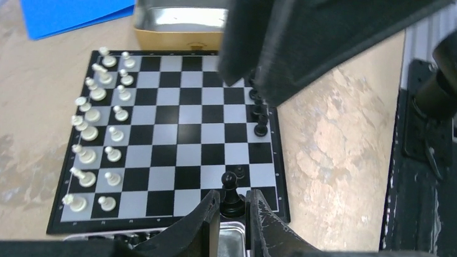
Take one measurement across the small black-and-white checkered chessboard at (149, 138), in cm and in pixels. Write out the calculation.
Actual size ≈ 27.8 cm
Opposite edges: (70, 143), (278, 132)
Size in pixels = sqrt((278 - 70)^2 + (143 - 132)^2) = 208 px
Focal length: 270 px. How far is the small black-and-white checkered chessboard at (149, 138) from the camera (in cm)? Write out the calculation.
Distance = focal length * actual size / size in pixels = 270 * 27.8 / 208 = 36.1 cm
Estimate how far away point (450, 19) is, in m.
0.53
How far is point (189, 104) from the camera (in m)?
0.39
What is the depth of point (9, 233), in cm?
31.1
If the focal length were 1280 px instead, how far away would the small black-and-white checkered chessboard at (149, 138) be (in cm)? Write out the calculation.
Distance = focal length * actual size / size in pixels = 1280 * 27.8 / 208 = 171.1 cm
